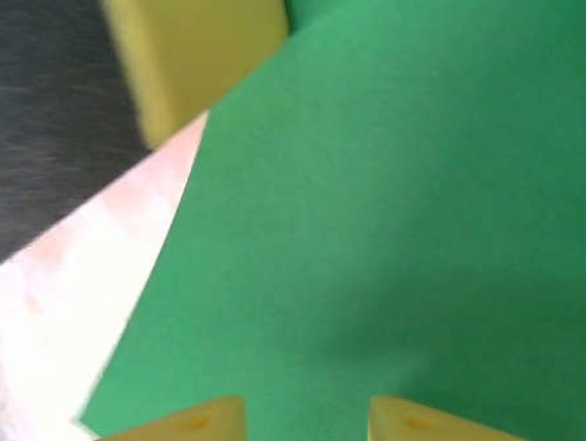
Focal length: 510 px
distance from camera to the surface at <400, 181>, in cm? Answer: 9.3 cm.
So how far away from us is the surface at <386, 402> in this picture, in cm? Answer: 8.4 cm.
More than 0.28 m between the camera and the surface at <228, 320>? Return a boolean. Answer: False
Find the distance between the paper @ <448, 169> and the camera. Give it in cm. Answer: 8.7 cm.
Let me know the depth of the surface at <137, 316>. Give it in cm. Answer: 17.0 cm.
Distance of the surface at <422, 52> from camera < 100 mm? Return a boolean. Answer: True
